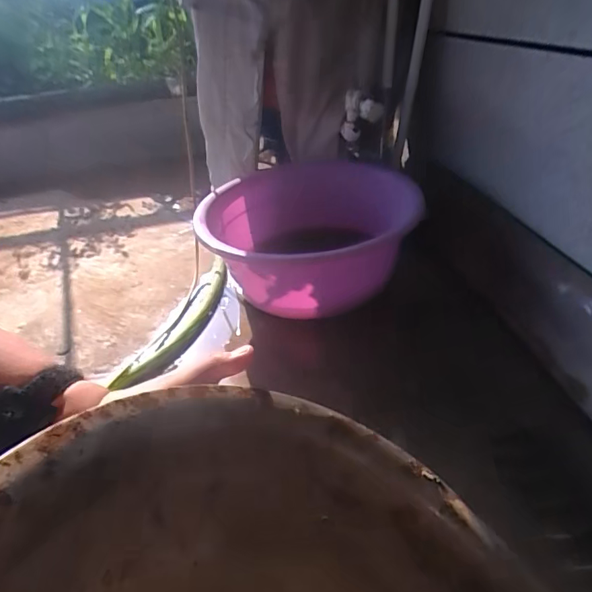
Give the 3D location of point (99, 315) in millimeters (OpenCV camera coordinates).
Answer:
(-426, 43, 1040)

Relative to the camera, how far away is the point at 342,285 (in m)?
0.870

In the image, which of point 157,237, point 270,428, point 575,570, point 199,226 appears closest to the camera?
point 270,428

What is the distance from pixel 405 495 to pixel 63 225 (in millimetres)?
1418

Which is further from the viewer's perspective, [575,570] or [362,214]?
[362,214]

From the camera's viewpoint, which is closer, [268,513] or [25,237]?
[268,513]

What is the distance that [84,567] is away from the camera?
0.264m

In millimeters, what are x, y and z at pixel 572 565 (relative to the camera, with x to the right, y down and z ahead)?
(289, 282, 501)

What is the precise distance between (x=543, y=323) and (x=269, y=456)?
629mm

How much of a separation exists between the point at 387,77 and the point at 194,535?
112.2 centimetres

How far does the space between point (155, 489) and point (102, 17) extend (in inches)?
78.27

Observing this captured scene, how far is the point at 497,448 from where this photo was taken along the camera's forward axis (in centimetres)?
65.4

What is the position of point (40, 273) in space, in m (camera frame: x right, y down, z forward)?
(-0.653, -0.057, 1.220)

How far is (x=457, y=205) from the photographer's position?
1.212 m

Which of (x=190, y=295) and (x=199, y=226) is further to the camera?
(x=190, y=295)

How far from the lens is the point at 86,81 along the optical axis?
1.995m

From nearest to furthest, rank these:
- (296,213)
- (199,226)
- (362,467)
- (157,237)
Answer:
(362,467)
(199,226)
(296,213)
(157,237)

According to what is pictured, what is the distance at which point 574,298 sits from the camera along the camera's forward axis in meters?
0.767

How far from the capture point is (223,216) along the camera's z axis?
43.38 inches

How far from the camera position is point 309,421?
1.136ft

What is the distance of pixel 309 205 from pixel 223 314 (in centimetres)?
34.6

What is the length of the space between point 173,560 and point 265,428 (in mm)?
103

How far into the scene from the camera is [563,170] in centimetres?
82.5
